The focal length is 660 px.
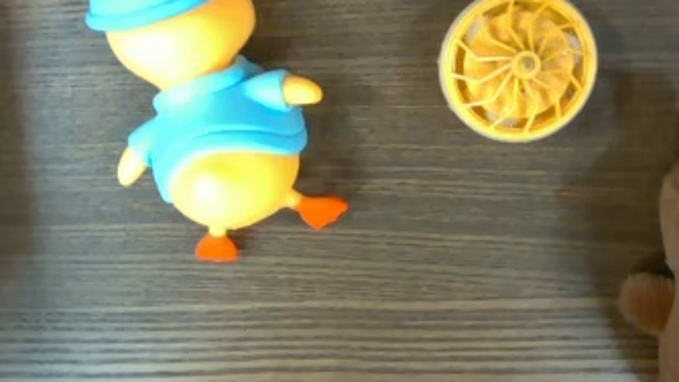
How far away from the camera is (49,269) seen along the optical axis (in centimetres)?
27.2

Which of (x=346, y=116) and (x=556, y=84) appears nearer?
(x=556, y=84)

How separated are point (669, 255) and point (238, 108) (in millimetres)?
153

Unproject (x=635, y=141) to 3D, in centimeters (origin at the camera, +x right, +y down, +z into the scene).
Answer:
(10.9, -1.9, 24.8)

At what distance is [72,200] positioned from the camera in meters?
0.27

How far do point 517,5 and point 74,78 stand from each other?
170 mm

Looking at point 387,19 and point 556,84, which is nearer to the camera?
point 556,84

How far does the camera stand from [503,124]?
23.0 cm

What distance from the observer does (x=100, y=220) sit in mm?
268

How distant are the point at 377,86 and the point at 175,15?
8.2 cm

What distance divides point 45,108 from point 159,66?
2.91 inches

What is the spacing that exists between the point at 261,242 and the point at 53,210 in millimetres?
88

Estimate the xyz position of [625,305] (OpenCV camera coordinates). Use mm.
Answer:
(108, 44, 255)

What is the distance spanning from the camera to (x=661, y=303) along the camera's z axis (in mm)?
246

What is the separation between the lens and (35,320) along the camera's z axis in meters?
0.28

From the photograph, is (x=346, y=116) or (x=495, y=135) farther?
(x=346, y=116)

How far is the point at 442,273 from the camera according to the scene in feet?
0.86

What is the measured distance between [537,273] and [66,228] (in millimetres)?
191

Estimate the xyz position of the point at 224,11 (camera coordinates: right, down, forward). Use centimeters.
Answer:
(-3.8, -6.0, 21.7)

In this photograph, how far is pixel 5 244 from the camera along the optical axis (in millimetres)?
272

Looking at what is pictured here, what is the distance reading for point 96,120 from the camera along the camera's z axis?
0.26 meters
